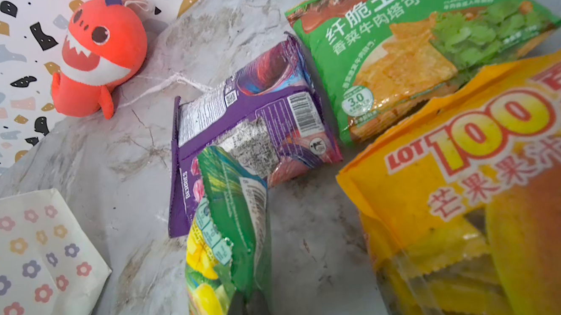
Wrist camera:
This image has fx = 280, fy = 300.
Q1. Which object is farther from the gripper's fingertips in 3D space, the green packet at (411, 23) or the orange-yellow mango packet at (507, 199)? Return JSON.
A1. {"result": "green packet"}

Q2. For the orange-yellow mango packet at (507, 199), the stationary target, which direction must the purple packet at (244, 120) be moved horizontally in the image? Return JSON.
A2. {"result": "right"}

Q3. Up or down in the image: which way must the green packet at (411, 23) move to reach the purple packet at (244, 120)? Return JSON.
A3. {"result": "down"}

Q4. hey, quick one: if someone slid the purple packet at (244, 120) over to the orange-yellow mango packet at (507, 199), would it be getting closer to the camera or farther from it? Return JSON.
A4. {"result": "closer"}

